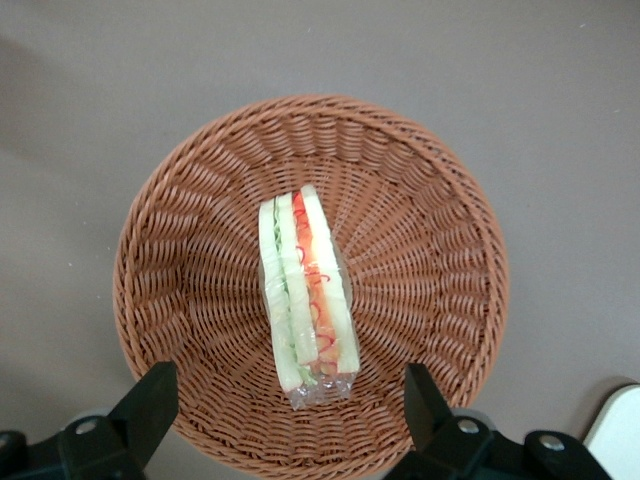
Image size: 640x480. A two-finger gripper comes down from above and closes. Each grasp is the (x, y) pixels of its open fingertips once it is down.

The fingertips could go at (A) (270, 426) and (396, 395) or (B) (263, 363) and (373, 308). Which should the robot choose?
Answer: B

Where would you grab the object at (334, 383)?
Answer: [[249, 339], [379, 311]]

